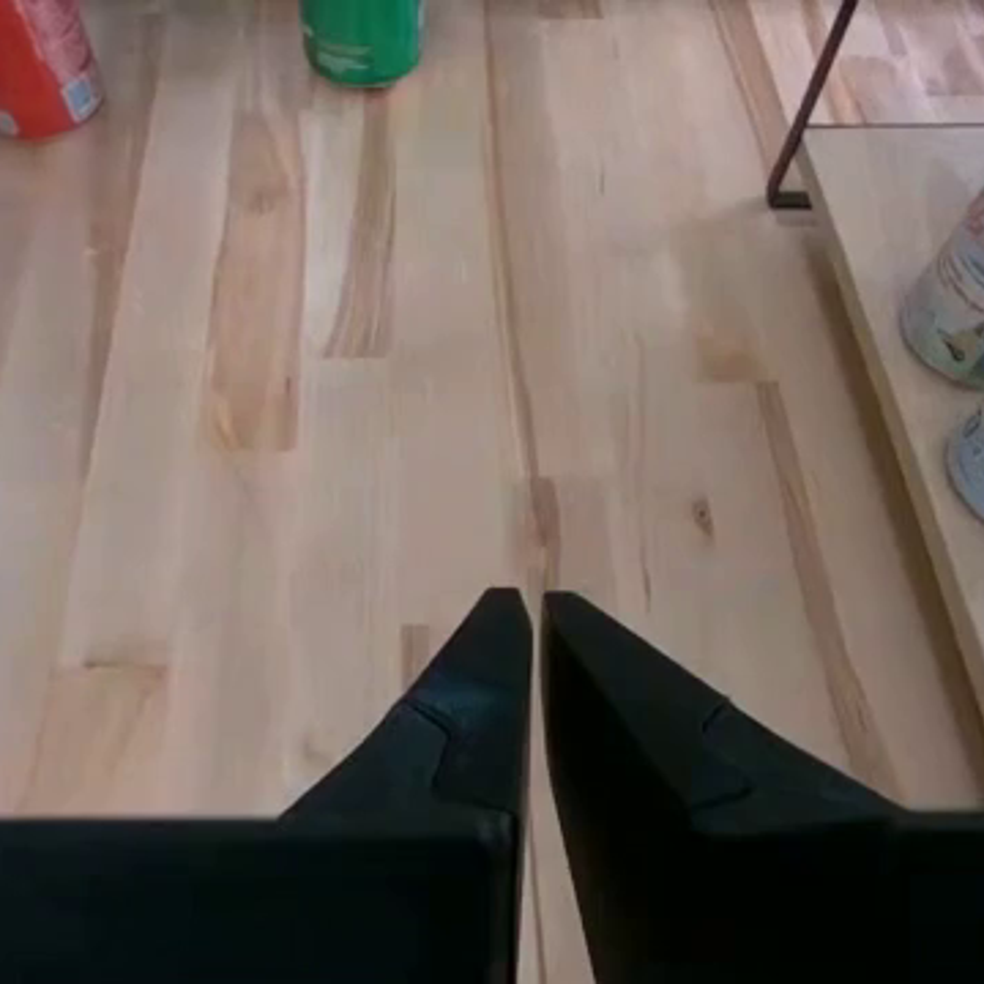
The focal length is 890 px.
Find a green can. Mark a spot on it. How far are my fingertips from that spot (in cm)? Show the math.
Where the fingertips would meet: pixel (556, 636), depth ≈ 10.9 cm
Green can: pixel (367, 56), depth ≈ 47.0 cm
Forward = object depth - fingertip depth = 47.0 - 10.9 = 36.1 cm
Right of the fingertips ≈ -6.5 cm
Down from the fingertips ≈ -24.7 cm
Distance = sqrt(forward^2 + right^2 + down^2) = sqrt(36.1^2 + (-6.5)^2 + (-24.7)^2) = 44.2 cm
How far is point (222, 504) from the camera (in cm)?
37.0
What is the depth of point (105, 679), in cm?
33.4
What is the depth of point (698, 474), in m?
0.386
